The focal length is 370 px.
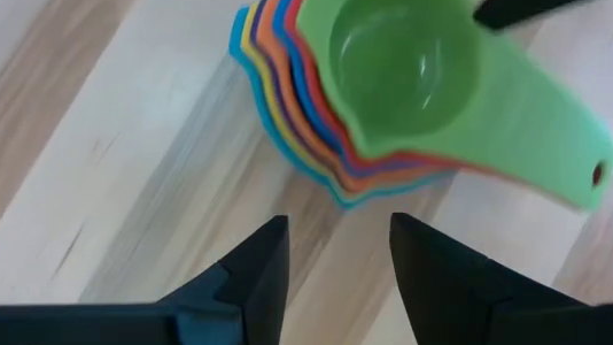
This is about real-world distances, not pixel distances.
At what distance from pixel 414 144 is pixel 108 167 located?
0.134 metres

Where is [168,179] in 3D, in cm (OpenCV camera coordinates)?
(-6.5, 0.3, 17.5)

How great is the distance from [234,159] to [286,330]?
0.300 ft

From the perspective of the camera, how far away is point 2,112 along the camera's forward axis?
15.7cm

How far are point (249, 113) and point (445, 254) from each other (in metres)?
0.129

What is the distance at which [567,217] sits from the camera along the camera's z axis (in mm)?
235

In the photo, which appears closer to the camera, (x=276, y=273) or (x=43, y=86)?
(x=276, y=273)

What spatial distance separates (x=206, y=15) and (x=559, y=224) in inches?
9.51

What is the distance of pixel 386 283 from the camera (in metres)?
0.205

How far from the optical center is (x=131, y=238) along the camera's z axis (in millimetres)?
172

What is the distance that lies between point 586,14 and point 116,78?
27.8cm

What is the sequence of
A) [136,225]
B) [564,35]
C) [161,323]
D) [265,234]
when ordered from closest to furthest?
[161,323] → [265,234] → [136,225] → [564,35]

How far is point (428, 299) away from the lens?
8.0 cm

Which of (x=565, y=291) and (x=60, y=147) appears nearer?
(x=60, y=147)

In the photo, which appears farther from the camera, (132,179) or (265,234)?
(132,179)

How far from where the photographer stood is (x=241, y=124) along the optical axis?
0.600 ft

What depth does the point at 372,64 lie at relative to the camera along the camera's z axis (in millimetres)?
150

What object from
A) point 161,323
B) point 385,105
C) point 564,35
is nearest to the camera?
point 161,323

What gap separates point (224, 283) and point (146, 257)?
12.6 cm

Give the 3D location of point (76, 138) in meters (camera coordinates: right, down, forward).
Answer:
(-0.103, -0.015, 0.165)

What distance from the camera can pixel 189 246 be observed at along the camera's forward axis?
17.9cm

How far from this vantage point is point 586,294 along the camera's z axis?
9.51 inches

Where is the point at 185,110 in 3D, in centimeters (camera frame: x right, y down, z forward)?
(-5.8, -2.9, 17.6)
